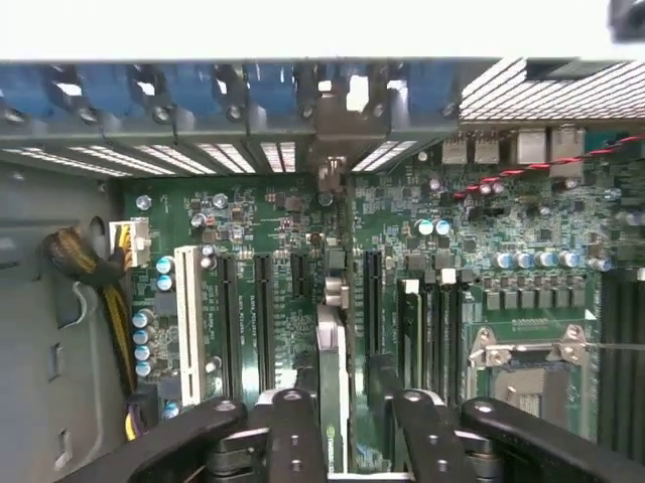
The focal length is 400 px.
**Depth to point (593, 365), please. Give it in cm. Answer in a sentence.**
Measured from the camera, point (593, 365) is 23.9 cm away.

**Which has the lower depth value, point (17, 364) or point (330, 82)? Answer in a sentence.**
Weighing point (17, 364) against point (330, 82) for camera distance, the nearer is point (330, 82).

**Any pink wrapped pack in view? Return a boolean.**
false

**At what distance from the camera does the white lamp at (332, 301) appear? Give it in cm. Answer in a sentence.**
I don't see the white lamp anywhere in the frame.

